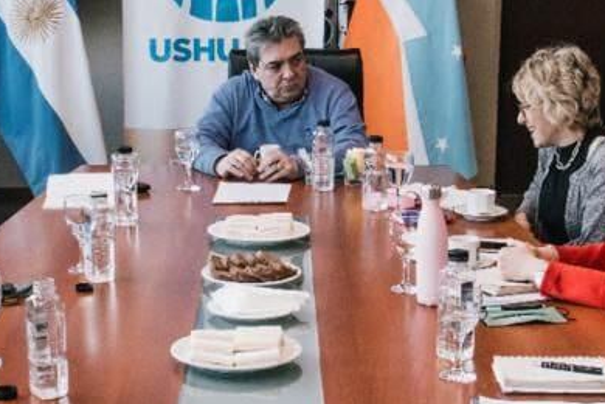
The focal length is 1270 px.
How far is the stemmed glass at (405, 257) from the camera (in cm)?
288.7
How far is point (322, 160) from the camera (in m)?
3.646
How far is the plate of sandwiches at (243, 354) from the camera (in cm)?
210.4
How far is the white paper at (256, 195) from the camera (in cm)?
356.8
